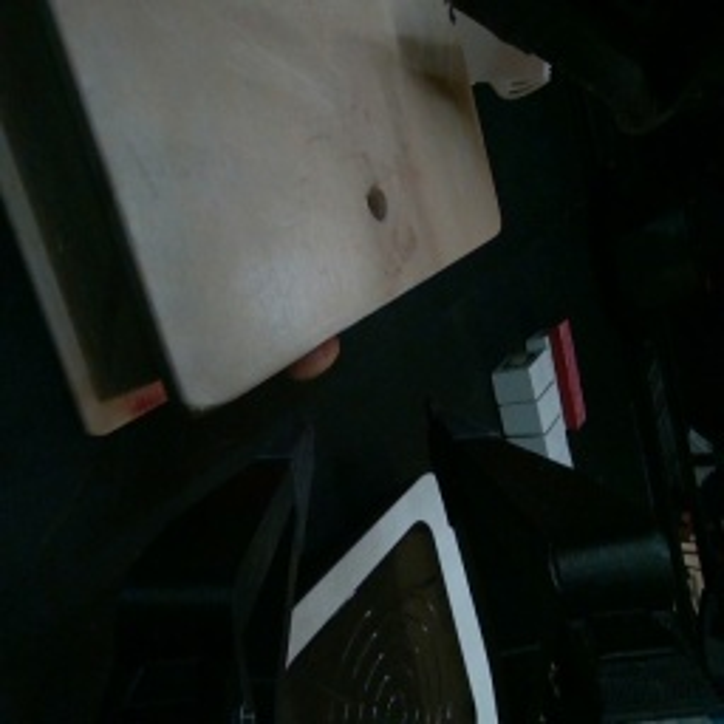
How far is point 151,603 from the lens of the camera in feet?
0.23

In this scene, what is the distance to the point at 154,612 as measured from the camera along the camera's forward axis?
2.70 inches

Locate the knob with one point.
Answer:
[318, 360]

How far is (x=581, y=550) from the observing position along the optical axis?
0.237 feet

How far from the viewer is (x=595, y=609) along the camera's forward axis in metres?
0.07
